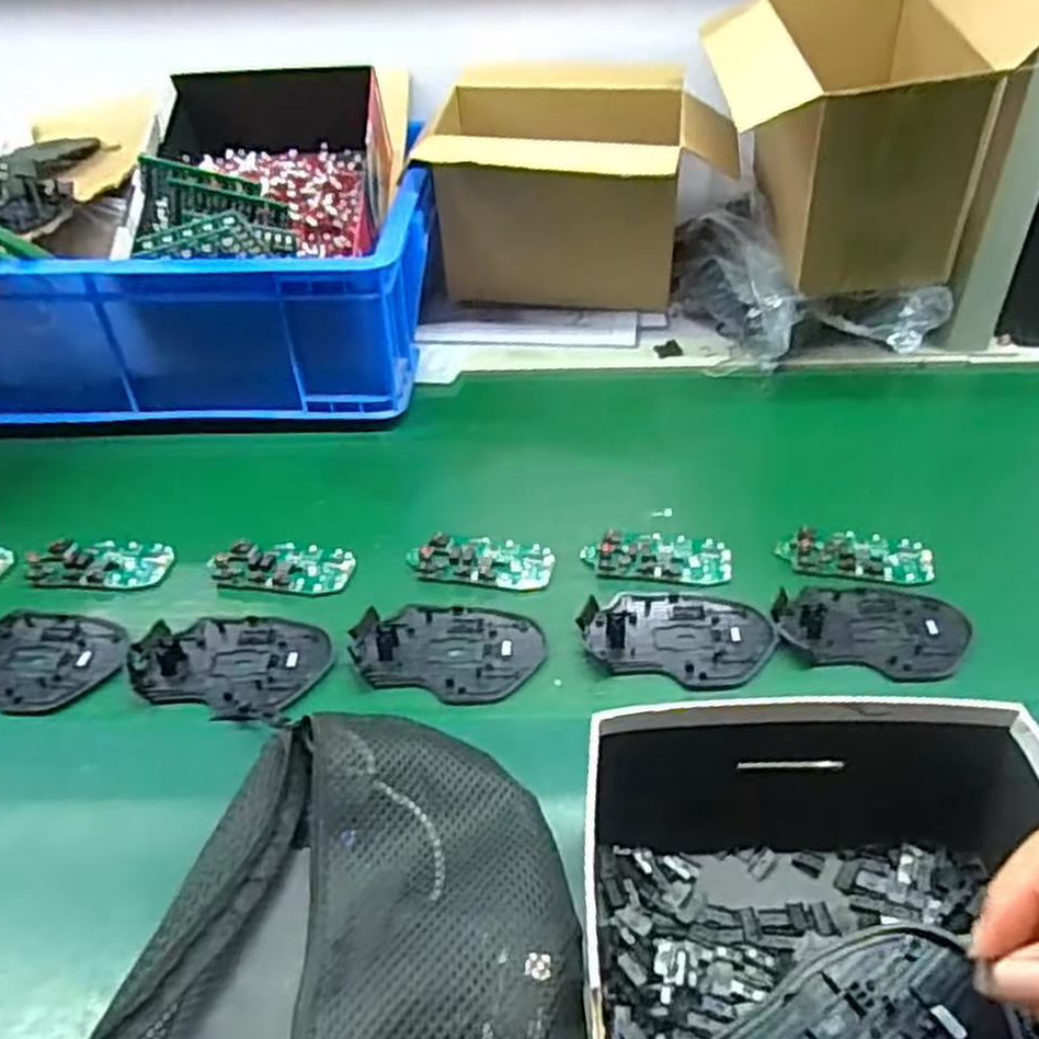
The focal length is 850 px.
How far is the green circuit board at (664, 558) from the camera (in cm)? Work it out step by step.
Edges: (579, 551), (731, 564)
Real size ≈ 10.4 cm
Apparent size = √((731 - 579)² + (564 - 551)²) = 153 px
Depth = focal length × real size / apparent size = 850 × 10.4 / 153 = 57.8 cm
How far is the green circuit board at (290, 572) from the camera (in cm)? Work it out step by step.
Edges: (208, 562), (353, 574)
Real size ≈ 9.9 cm
Apparent size = √((353 - 208)² + (574 - 562)²) = 145 px
Depth = focal length × real size / apparent size = 850 × 9.9 / 145 = 58.0 cm
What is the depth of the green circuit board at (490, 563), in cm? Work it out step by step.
Edges: (408, 553), (552, 572)
Real size ≈ 9.9 cm
Apparent size = √((552 - 408)² + (572 - 553)²) = 145 px
Depth = focal length × real size / apparent size = 850 × 9.9 / 145 = 58.0 cm
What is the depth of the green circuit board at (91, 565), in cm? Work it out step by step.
Edges: (27, 561), (173, 567)
Real size ≈ 10.1 cm
Apparent size = √((173 - 27)² + (567 - 561)²) = 146 px
Depth = focal length × real size / apparent size = 850 × 10.1 / 146 = 58.8 cm
